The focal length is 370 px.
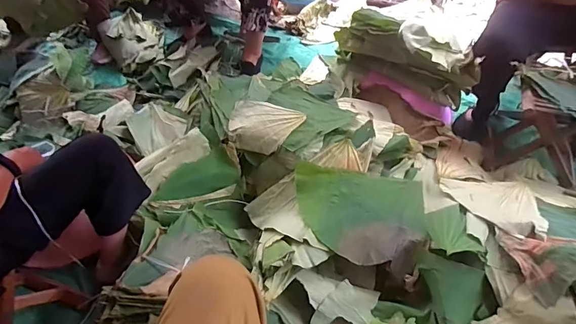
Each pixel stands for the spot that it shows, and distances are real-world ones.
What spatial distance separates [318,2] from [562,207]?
1614mm

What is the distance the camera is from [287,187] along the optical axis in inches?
44.25

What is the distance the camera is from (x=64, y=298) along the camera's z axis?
106.5 cm

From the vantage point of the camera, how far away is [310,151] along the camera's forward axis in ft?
3.688

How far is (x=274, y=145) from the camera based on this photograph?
1138 mm

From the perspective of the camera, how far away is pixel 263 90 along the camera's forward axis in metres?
1.339

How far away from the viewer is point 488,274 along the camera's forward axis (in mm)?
860

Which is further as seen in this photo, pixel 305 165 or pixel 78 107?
pixel 78 107

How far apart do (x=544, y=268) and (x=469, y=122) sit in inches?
30.42

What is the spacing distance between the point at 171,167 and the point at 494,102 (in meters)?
1.178

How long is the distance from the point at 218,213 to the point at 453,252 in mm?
677

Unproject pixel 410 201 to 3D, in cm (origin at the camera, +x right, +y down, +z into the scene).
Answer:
(33.6, 10.8, 102.8)

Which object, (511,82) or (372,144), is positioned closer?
(372,144)

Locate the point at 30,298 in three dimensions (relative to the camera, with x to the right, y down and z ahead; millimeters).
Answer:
(-691, 367, 1003)

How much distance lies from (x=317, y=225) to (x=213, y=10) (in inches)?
68.72

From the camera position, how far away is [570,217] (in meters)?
0.932

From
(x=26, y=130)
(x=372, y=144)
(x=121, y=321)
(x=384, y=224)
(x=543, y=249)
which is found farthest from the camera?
(x=26, y=130)

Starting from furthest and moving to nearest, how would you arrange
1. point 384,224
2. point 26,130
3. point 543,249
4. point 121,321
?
point 26,130 → point 384,224 → point 543,249 → point 121,321

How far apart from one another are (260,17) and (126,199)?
39.65 inches

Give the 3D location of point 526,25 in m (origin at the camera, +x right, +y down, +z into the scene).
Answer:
(0.859, -0.492, 1.350)

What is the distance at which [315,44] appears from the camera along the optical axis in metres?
1.984

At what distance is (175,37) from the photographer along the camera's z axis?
2.042 meters

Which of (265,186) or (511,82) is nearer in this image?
(265,186)
